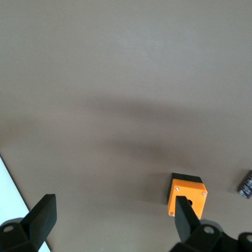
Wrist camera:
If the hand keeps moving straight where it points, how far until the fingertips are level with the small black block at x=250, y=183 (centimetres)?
Approx. 28.8 cm.
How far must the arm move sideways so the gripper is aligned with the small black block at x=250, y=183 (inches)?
Roughly 11.4 in right.
